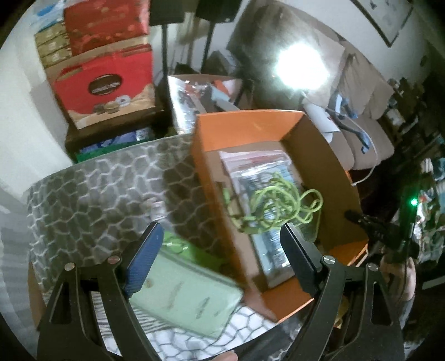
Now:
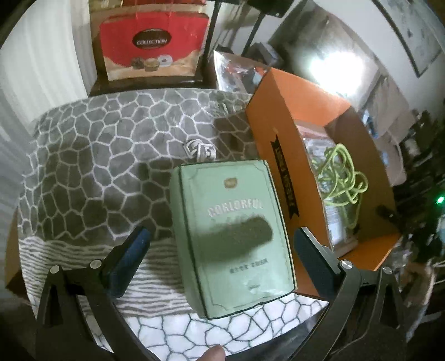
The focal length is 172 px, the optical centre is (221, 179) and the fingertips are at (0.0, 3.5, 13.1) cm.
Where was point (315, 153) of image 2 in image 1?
[264, 179]
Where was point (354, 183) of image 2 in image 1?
[298, 209]
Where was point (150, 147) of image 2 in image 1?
[116, 212]
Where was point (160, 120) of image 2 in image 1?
[120, 184]
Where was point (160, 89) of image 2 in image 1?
[115, 152]
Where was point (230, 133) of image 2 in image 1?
[178, 183]
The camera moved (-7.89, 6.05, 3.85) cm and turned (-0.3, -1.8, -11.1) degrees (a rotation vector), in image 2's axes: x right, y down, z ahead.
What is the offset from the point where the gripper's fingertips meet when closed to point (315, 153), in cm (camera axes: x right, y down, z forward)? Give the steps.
Same point in image 1: (264, 179)
Lens distortion: too large to triangulate
Estimated depth ≈ 26.5 cm
Right of the camera ≈ 16.4 cm
Down from the camera ≈ -4.6 cm
Offset = (right, down, depth) − fingertips = (16.4, -4.6, 26.5) − (0.0, 3.5, 13.1) = (16.4, -8.1, 13.4) cm
If I closed now, would that point be between the fingertips? no
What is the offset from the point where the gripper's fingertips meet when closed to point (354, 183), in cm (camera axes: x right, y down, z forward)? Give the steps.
Same point in image 1: (298, 209)
Lens distortion: too large to triangulate
Estimated depth ≈ 18.8 cm
Right of the camera ≈ 18.6 cm
Down from the camera ≈ 0.6 cm
Offset = (right, down, depth) − fingertips = (18.6, 0.6, 18.8) − (0.0, 3.5, 13.1) = (18.6, -2.9, 5.7) cm
If I closed now, would that point be between the fingertips? no
